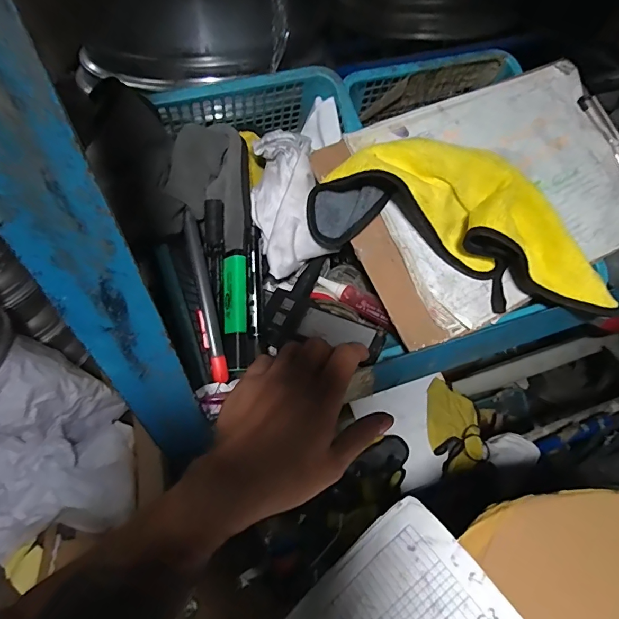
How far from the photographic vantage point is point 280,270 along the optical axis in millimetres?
405

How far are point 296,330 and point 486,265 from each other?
19.3 cm

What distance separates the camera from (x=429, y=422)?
921 mm

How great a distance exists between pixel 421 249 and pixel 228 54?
48.5 cm

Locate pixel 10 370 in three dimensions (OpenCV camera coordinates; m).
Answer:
(-0.913, 0.186, 1.284)

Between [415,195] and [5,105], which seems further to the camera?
[415,195]

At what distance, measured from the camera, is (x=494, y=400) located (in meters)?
1.469

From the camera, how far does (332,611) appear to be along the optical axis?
1.274 ft

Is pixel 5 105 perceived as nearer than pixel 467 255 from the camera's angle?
Yes

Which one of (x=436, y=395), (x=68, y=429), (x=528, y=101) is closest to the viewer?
(x=528, y=101)

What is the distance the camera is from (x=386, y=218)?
1.322 ft

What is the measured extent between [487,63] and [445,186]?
224 millimetres

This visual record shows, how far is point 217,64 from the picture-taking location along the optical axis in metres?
0.667

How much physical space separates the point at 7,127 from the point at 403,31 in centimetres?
112.0

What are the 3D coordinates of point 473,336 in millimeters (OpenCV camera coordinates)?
(154, 25, 393)

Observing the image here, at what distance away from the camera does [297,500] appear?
0.295 meters

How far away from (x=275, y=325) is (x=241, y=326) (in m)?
0.035

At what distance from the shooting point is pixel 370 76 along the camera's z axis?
17.93 inches

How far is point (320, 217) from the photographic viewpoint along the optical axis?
392 mm

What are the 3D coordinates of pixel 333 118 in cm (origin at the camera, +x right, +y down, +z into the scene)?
(2.4, -19.6, 42.9)

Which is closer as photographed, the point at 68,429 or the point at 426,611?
the point at 426,611

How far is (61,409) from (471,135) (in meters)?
1.503

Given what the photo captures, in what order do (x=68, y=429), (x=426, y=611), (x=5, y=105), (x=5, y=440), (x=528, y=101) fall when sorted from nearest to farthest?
(x=5, y=105)
(x=426, y=611)
(x=528, y=101)
(x=5, y=440)
(x=68, y=429)
